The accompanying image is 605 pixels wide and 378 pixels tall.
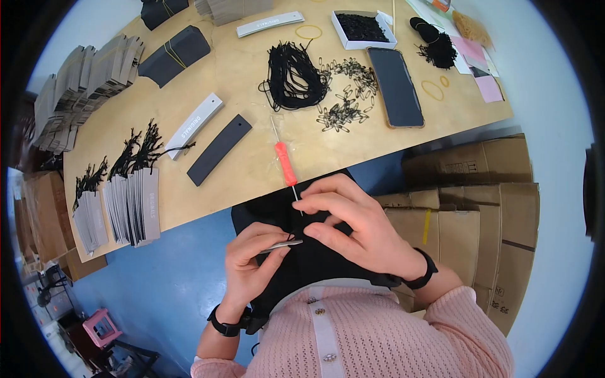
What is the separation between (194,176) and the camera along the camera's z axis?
272mm

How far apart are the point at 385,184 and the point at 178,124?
1.060 meters

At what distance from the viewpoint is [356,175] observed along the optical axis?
41.89 inches

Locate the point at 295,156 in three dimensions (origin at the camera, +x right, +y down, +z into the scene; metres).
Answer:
(-0.012, -0.054, 0.279)

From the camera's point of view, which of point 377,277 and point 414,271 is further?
point 377,277

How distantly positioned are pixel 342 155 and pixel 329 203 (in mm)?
116

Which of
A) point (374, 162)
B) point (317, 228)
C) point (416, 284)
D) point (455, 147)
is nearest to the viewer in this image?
point (317, 228)

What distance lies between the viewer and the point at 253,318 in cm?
27.0

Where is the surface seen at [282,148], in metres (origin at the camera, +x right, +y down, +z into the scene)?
(-0.031, -0.065, 0.275)

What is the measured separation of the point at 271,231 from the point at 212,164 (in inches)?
5.55

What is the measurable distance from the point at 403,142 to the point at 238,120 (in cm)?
26.5

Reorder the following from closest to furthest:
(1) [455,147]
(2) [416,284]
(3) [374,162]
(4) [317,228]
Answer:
(4) [317,228], (2) [416,284], (1) [455,147], (3) [374,162]

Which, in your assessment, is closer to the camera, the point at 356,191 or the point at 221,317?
the point at 356,191

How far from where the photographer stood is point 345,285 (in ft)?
1.089

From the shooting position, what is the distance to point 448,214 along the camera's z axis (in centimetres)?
58.6

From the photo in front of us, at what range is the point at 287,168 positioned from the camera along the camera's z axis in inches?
10.88

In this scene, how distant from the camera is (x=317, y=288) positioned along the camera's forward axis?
330 millimetres

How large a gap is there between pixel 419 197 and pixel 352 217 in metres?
0.689

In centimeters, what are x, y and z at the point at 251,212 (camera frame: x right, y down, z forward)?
(-12.4, 4.6, 45.0)

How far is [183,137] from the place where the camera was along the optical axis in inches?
10.36

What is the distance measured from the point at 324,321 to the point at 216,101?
1.189 feet

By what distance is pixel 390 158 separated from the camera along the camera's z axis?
1.013 m

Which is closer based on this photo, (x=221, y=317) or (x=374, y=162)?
(x=221, y=317)
